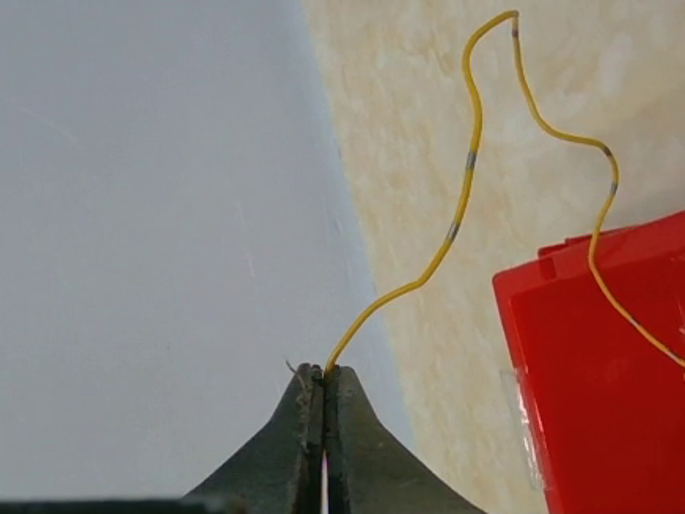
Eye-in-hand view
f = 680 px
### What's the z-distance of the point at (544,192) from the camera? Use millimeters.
Roughly 338mm.

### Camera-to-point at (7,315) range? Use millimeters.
Its depth is about 484mm.

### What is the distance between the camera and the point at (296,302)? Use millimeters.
That's 557mm.

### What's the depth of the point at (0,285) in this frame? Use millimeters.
That's 487mm.

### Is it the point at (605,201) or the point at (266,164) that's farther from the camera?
The more distant is the point at (266,164).

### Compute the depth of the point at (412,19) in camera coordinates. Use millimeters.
That's 420mm.

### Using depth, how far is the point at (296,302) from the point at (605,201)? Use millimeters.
Roughly 304mm in a straight line.

